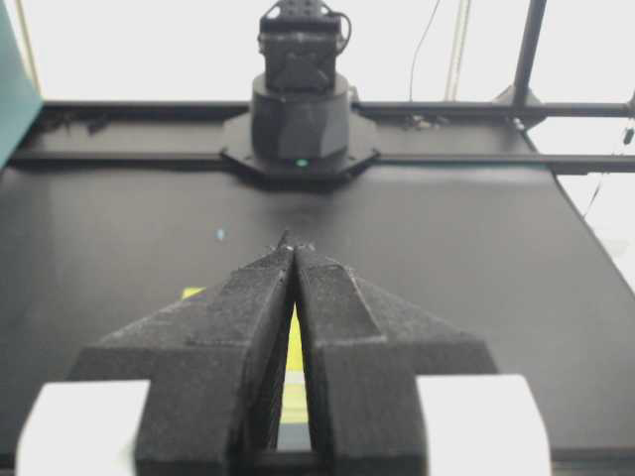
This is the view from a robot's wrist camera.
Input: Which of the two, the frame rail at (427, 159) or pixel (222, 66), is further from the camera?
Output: Looks like pixel (222, 66).
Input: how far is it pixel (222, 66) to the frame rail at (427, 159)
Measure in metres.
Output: approx 0.598 m
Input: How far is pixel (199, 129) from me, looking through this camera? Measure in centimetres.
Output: Approximately 93.6 cm.
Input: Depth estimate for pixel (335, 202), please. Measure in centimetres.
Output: Looks like 75.8 cm.
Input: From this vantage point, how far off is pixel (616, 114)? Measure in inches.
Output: Looks like 39.0 in.
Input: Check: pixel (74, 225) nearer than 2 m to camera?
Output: Yes
